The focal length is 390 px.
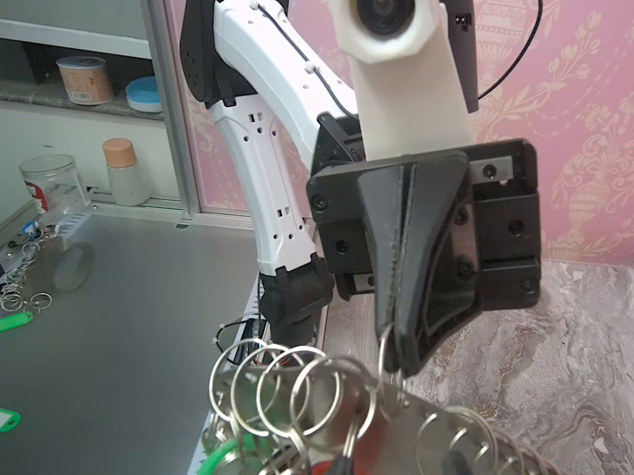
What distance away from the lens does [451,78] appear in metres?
0.155

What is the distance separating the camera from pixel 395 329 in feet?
0.342

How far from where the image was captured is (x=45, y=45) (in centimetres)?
88.5

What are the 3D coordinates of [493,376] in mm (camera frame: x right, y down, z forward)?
(267, 197, 549)

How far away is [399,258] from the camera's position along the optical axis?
122 millimetres

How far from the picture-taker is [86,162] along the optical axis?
0.919 metres

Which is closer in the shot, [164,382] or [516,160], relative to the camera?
[516,160]

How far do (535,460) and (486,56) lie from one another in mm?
677

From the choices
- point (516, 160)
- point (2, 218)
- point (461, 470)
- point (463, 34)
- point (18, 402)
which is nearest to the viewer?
point (461, 470)

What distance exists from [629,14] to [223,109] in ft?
2.122

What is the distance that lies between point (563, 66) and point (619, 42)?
0.307 feet

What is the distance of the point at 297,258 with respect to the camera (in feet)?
1.637

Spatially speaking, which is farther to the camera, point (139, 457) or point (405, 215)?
point (139, 457)

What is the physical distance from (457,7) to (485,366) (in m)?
0.503

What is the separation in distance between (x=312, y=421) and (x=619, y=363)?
2.251 feet

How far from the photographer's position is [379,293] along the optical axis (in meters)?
0.115

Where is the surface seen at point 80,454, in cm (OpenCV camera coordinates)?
(-25.4, 22.6, 49.3)

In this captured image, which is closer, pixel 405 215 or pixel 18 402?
pixel 405 215

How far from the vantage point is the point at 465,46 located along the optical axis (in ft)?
0.706

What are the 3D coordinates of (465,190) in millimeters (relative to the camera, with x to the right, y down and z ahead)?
(58, -17, 145)

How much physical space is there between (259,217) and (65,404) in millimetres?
319

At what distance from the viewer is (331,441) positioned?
103 mm

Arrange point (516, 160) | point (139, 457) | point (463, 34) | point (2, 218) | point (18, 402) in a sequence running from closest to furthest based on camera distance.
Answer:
point (516, 160) → point (463, 34) → point (139, 457) → point (18, 402) → point (2, 218)
